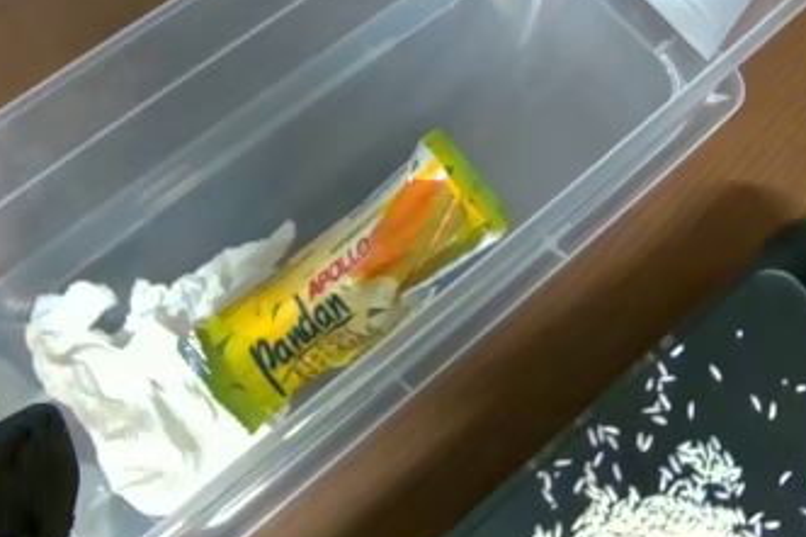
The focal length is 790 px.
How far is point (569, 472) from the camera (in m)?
0.298
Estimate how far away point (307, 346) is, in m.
0.293
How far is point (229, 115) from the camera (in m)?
0.330
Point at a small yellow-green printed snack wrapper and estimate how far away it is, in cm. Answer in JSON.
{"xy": [316, 314], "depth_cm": 30.0}
